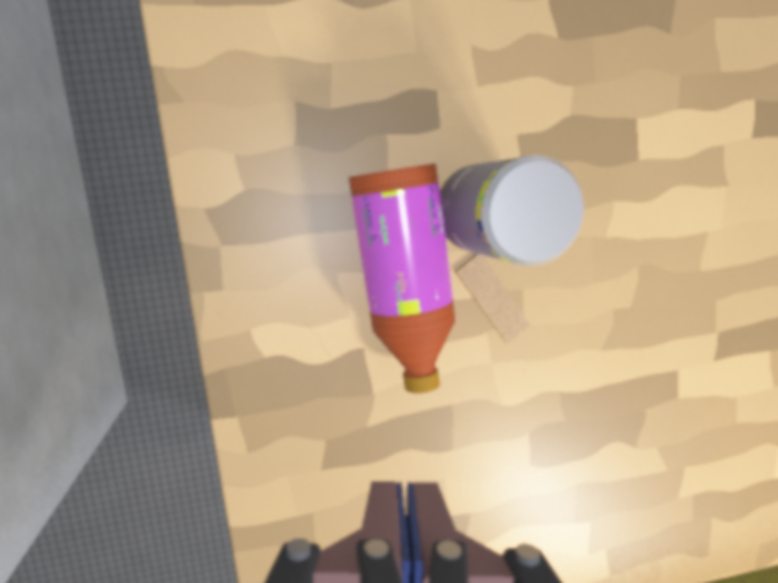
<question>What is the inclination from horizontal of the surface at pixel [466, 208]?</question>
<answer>90 degrees</answer>
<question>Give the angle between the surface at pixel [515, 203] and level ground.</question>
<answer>0 degrees</answer>
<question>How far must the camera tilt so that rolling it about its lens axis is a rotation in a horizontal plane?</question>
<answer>16 degrees</answer>
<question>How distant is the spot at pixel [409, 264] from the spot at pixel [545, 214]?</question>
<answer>3.9 in</answer>
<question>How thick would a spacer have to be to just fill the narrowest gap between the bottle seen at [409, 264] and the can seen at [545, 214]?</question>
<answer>0.2 in</answer>
